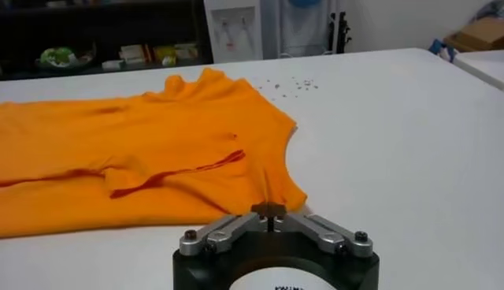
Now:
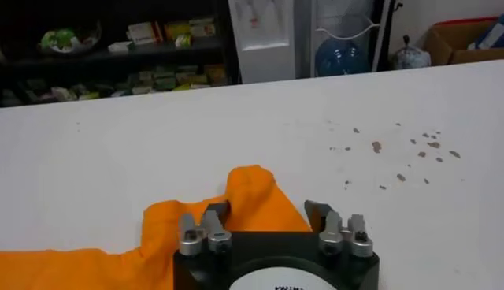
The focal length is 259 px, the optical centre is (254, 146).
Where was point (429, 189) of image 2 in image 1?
[296, 99]
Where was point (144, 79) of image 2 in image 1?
hidden
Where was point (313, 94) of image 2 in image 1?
[249, 67]
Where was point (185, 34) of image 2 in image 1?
[171, 55]
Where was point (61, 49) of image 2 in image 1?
[58, 64]
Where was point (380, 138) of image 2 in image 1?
[280, 83]
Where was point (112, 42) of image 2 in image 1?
[105, 60]
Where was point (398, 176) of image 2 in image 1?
[283, 95]
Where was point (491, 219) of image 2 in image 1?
[319, 106]
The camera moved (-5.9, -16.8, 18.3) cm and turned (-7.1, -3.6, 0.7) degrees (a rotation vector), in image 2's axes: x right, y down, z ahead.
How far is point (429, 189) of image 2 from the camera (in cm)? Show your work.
Match in image 1: (296, 99)
Lens distortion: small
Without the rotation = (296, 99) rotated by (7.1, 3.6, -0.7) degrees = (314, 63)
Shift in y = 63 - 189 = -126 px
Pixels from centre = 63 - 146 = -83 px
Depth = (focal length * move down - pixels from centre * move ahead) / shift = (259 * (-16.8) - (-83) * 18.3) / (-126) = (-4351.2 - (-1518.9)) / (-126) = -2832.3 / (-126) = 22.5 cm
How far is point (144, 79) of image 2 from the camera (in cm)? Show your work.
Match in image 1: hidden, so can't triangulate
Depth by eye: about 174.1 cm
